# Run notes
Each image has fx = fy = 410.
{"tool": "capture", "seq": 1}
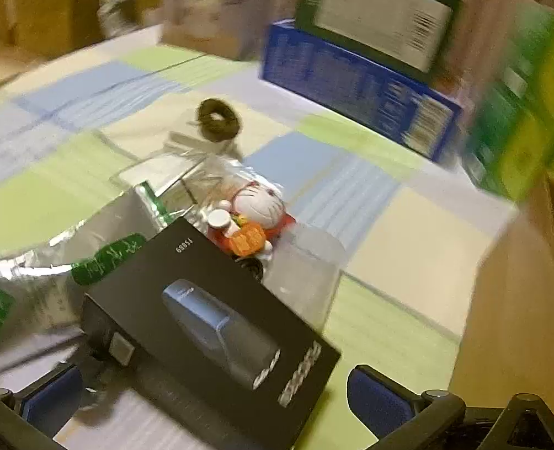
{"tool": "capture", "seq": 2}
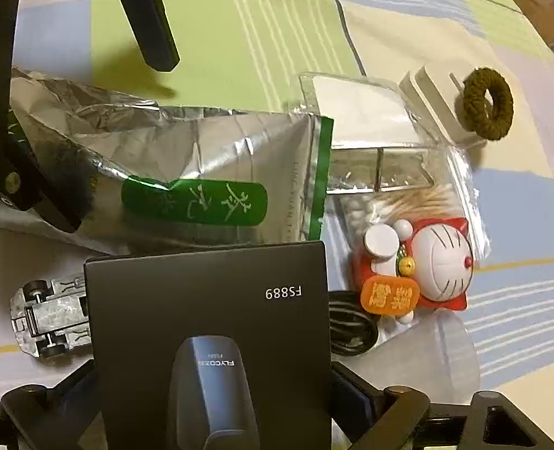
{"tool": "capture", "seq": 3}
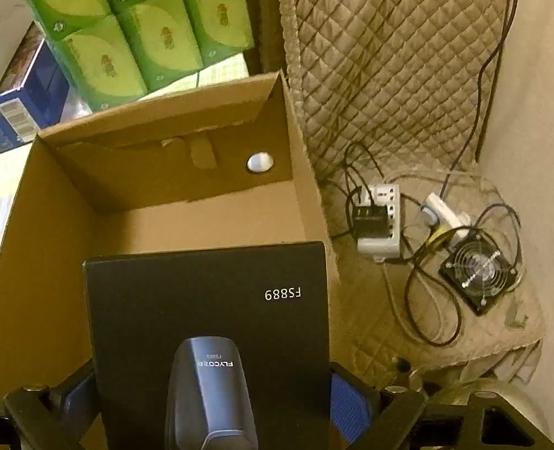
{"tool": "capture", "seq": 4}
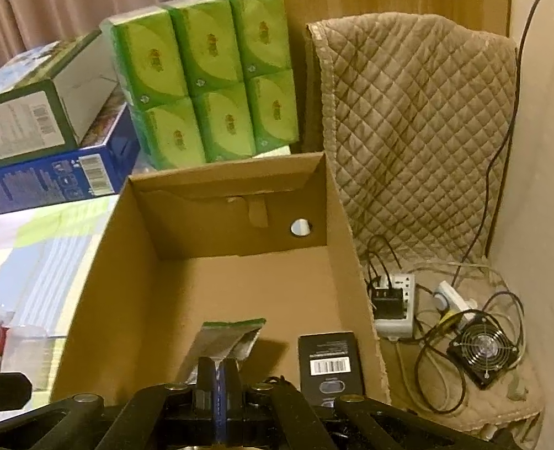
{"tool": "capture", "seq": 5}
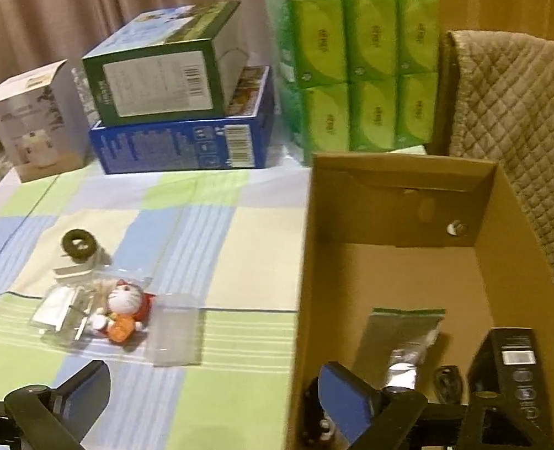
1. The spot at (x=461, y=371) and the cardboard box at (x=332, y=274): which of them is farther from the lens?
cardboard box at (x=332, y=274)
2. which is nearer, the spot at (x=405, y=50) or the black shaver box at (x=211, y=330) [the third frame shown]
black shaver box at (x=211, y=330)
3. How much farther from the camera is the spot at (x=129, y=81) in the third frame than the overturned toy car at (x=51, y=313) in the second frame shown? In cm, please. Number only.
34.3
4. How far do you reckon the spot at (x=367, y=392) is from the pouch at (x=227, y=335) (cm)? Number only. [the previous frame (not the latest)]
13.6
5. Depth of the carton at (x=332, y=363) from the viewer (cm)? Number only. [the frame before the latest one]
28.5
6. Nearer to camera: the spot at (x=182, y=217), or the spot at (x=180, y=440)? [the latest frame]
spot at (x=180, y=440)
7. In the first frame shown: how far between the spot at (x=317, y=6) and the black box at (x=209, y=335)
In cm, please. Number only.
45.1
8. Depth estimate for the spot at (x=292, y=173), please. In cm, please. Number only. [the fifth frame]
62.4
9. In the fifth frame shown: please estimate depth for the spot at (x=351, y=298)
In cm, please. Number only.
44.2
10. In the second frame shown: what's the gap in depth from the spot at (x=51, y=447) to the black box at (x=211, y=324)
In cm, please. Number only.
3.9
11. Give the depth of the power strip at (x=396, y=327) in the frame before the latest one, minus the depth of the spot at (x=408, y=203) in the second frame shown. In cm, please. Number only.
55.0
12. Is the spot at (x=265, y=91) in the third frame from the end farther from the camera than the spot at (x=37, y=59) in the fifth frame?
no
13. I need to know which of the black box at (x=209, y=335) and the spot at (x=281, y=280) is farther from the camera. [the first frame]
spot at (x=281, y=280)
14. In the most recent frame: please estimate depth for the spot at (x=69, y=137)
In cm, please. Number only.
64.3
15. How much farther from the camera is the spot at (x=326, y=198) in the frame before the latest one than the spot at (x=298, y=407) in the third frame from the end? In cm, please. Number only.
34.0
